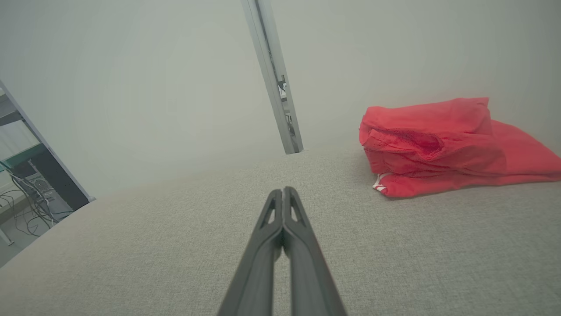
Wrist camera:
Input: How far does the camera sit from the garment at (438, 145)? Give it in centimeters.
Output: 24
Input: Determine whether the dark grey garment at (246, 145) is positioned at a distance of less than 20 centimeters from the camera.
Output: No dark grey garment in this image.
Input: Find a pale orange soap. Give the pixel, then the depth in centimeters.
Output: Pale orange soap not visible.
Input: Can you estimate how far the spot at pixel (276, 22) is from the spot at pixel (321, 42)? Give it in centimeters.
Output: 14
